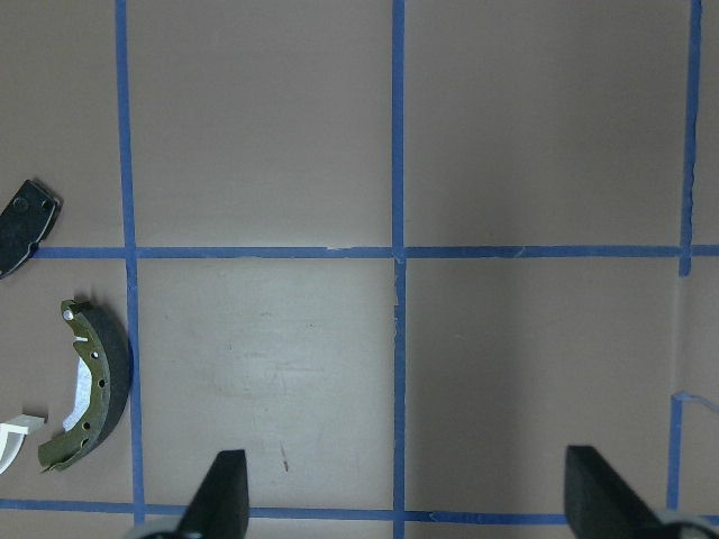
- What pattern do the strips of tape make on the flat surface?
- The strips cross each other to form a grid of large squares.
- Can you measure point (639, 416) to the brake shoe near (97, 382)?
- roughly 48.5 cm
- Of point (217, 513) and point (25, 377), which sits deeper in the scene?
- point (25, 377)
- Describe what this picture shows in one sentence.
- A gripper's dark fingertips show at the bottom edge above a flat, pale surface marked with blue tape, with a curved brake shoe, a black part and a white piece on the left.
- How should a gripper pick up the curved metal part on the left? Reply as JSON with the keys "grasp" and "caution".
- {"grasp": "close the jaws across the narrow width of the arc, near its middle", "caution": "avoid bumping the white piece beside its lower end"}
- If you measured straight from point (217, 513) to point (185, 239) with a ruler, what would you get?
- roughly 37.1 cm
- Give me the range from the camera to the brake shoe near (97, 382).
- roughly 46.5 cm
